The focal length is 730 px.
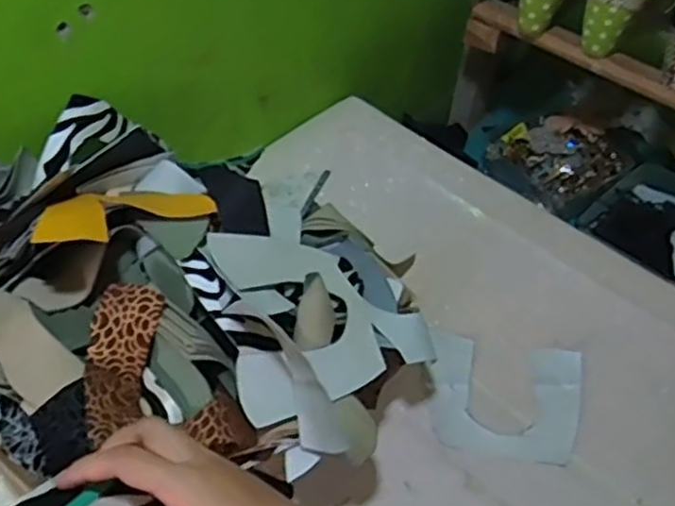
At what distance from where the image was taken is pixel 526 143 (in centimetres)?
104.5

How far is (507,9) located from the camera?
935 millimetres

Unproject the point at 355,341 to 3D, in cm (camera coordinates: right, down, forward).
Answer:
(1.3, 6.9, 57.4)

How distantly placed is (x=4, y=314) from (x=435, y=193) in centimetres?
50.4

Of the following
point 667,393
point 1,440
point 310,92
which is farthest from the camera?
point 310,92

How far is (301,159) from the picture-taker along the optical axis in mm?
886

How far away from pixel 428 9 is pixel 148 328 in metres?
0.671

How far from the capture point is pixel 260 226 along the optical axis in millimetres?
593

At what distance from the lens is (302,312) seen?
0.574m

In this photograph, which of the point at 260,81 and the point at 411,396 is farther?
the point at 260,81

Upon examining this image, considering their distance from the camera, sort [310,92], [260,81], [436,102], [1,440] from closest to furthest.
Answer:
[1,440]
[260,81]
[310,92]
[436,102]

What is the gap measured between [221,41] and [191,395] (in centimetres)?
38.7

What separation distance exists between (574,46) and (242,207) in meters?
0.515

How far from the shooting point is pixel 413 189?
2.841ft

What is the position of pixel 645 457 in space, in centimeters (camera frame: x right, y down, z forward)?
(27.1, 18.0, 66.9)

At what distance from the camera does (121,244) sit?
0.605m

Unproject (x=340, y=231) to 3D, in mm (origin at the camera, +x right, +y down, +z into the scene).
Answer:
(2, -20, 670)

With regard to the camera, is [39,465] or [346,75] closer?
[39,465]

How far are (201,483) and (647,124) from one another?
39.45 inches

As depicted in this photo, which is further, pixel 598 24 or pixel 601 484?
pixel 598 24

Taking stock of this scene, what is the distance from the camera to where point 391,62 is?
100.9 centimetres

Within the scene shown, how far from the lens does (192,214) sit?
22.26 inches

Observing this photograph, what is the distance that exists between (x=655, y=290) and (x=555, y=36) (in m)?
0.336
